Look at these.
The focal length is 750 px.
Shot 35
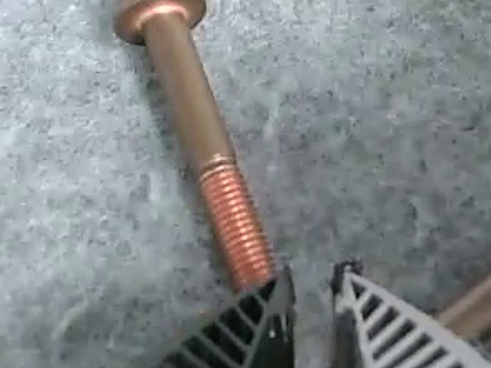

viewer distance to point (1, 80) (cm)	17.4
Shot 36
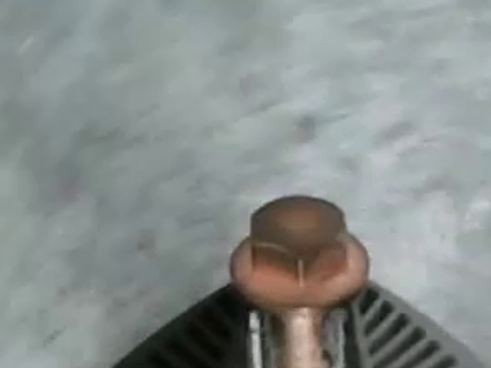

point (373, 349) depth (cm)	10.7
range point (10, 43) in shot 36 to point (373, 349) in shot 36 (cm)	16.0
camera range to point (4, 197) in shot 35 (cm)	16.2
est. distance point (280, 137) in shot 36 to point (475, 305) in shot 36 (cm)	8.5
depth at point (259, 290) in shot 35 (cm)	12.5
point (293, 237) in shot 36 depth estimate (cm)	11.5
